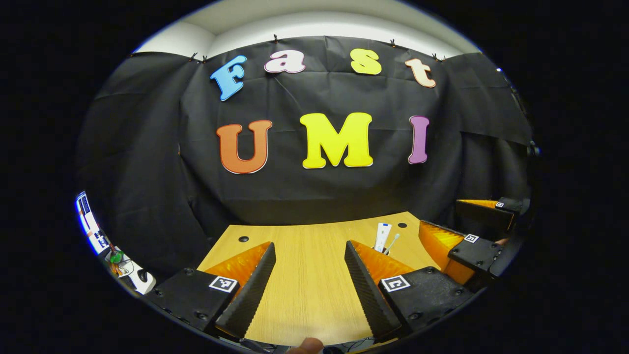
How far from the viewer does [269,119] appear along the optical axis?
43.8 cm

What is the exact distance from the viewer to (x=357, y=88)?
16.39 inches

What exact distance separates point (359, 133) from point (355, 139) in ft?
0.089

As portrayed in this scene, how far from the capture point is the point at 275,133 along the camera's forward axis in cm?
45.7

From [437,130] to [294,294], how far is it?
77.7 cm

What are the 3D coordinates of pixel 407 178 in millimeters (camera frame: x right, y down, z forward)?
(369, -8, 539)

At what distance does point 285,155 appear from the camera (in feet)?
1.577

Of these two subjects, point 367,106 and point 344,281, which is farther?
point 367,106

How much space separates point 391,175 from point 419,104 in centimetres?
34.1

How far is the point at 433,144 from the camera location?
0.489 meters

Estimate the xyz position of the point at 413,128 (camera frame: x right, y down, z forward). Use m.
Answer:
(0.370, -0.219, 0.471)

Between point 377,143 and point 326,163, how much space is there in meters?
0.192

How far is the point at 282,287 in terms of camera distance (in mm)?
272

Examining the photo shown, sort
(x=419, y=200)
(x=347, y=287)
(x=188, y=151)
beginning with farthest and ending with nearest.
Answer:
(x=419, y=200) > (x=188, y=151) > (x=347, y=287)

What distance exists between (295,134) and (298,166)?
0.383 feet

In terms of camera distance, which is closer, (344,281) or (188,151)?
(344,281)

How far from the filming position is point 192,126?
39.3 cm

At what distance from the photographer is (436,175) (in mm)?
535

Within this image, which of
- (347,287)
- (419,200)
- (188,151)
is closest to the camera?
(347,287)

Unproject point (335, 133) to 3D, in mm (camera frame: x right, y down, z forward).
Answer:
(68, -164, 467)

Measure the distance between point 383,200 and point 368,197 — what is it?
0.226ft

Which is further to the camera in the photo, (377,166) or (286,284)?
(377,166)

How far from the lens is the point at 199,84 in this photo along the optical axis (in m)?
0.345
